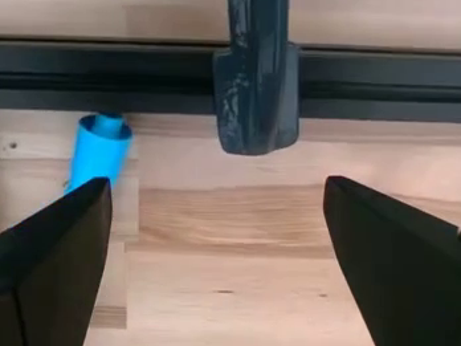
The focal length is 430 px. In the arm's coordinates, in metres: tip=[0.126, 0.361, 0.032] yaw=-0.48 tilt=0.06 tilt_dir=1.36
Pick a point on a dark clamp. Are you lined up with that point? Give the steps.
Dark clamp: pixel (253, 28)
Going straight down, the gripper lands at: (214, 139)
Gap right in the image ~ 0.007 m
Gap up in the image ~ 0.042 m
Image right, in the arm's axes = (cos(yaw), sin(yaw)) = (cos(-0.48), sin(-0.48)) = (0.887, -0.462)
Image up, in the arm's axes = (-sin(yaw), cos(yaw)) = (0.462, 0.887)
Move = gap right * image right + gap up * image up = 0.007 * (0.887, -0.462) + 0.042 * (0.462, 0.887) = (0.026, 0.034) m
Goal = tip + move = (0.126, 0.361) + (0.026, 0.034) = (0.152, 0.395) m
Distance to move = sqrt(0.026**2 + 0.034**2) = 0.043 m
Lined up (within 0.02 m)? 0.043 >= 0.02, so no
